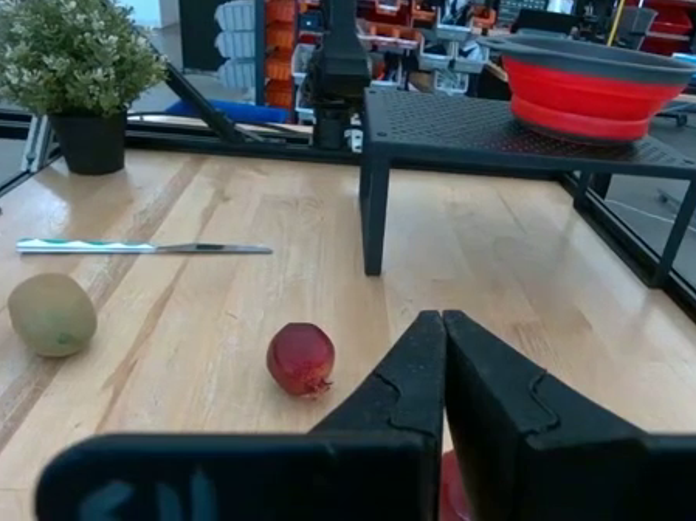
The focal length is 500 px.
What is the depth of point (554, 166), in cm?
44.9
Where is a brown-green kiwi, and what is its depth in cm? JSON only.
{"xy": [51, 309], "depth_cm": 33.4}
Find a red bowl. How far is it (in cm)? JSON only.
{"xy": [592, 89], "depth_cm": 43.9}
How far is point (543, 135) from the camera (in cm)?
49.8
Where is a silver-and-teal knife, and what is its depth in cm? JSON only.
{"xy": [31, 244], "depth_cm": 45.9}
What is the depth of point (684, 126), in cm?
446.1
